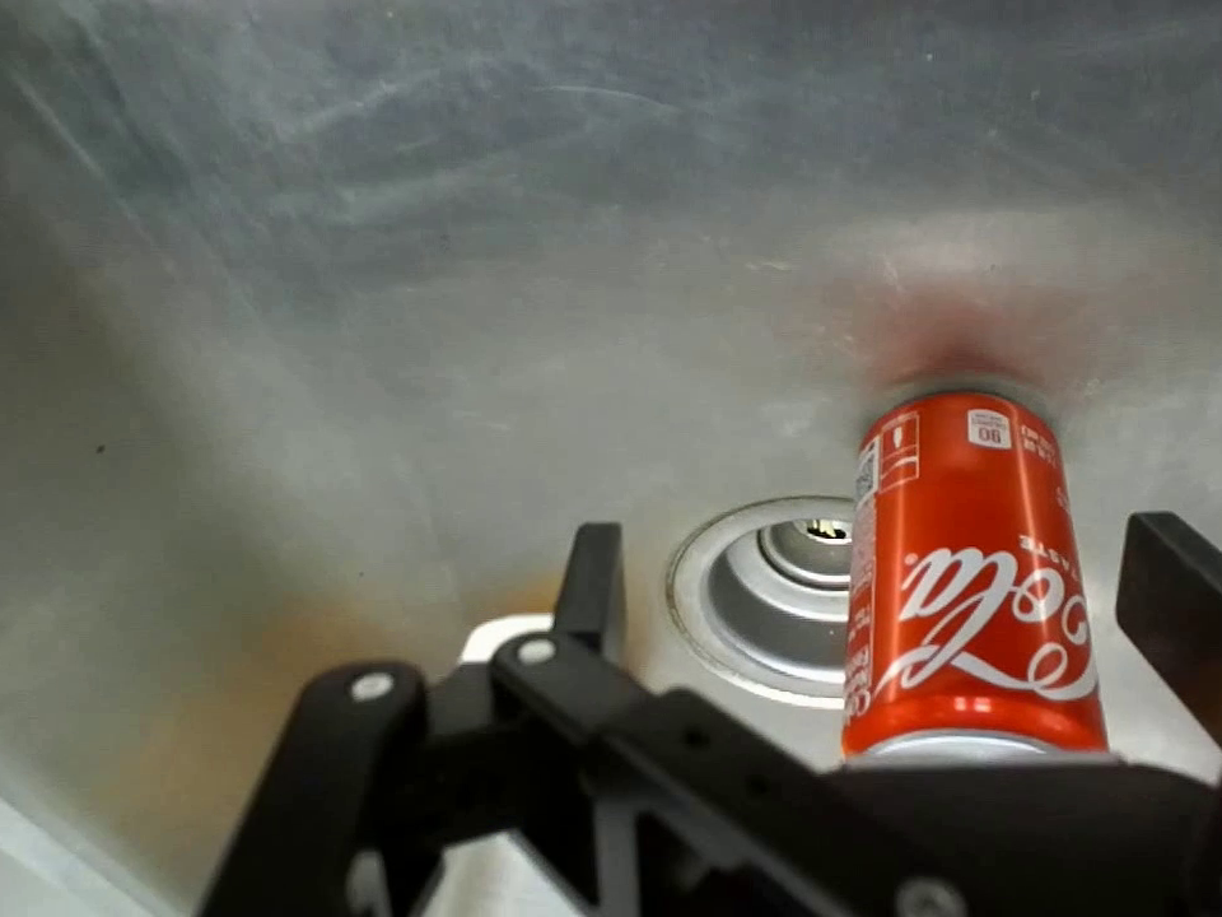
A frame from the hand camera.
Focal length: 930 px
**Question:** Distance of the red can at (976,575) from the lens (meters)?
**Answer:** 0.209 meters

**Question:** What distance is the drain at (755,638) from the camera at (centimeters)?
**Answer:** 37.0 centimeters

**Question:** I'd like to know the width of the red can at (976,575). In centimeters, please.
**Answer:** 5.4 centimeters

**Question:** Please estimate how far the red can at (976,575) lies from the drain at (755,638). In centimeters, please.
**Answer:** 17.2 centimeters

